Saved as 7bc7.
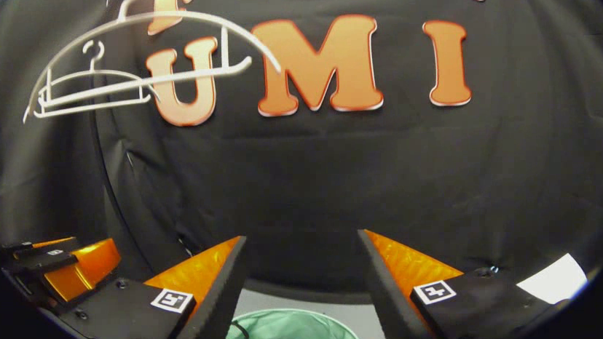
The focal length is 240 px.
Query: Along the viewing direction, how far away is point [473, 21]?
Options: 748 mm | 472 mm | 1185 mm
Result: 472 mm
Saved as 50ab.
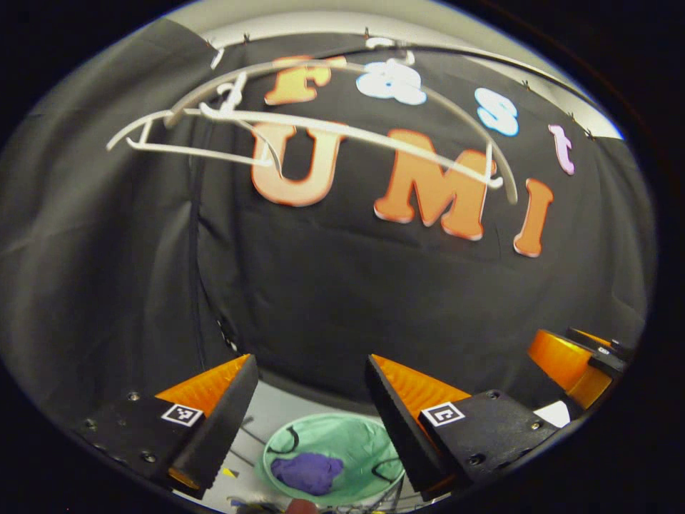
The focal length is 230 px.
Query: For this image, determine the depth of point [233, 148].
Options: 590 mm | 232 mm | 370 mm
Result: 590 mm
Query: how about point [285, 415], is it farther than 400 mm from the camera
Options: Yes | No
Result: Yes
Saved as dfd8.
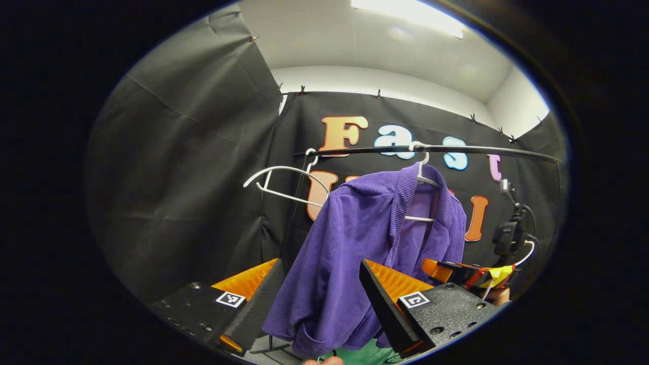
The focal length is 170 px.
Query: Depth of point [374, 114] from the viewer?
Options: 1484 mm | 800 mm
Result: 800 mm
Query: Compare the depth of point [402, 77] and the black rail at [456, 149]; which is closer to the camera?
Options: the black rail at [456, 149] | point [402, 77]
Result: the black rail at [456, 149]
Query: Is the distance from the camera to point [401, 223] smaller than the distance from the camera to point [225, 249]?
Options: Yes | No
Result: Yes
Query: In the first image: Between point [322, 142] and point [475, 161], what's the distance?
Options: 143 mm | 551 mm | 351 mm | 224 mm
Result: 551 mm
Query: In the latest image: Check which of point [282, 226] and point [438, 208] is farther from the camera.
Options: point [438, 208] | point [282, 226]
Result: point [282, 226]
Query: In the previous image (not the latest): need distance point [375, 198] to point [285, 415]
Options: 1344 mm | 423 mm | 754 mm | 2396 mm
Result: 754 mm
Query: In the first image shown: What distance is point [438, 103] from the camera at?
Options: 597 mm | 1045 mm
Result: 597 mm
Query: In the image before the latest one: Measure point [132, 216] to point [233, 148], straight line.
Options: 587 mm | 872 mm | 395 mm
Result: 395 mm
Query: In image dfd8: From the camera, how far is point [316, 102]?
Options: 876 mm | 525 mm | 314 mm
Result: 876 mm
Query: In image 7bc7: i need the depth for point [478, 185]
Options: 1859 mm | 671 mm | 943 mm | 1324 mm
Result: 671 mm
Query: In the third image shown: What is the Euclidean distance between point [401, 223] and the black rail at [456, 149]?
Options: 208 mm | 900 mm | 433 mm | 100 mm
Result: 208 mm
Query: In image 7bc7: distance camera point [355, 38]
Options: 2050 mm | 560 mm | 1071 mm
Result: 560 mm
